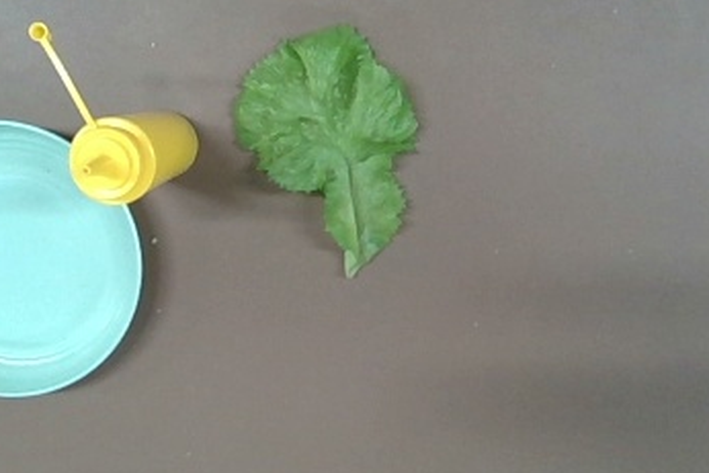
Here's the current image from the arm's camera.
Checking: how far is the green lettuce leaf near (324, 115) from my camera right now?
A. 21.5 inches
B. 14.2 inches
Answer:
A
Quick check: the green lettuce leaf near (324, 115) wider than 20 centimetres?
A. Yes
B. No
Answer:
B
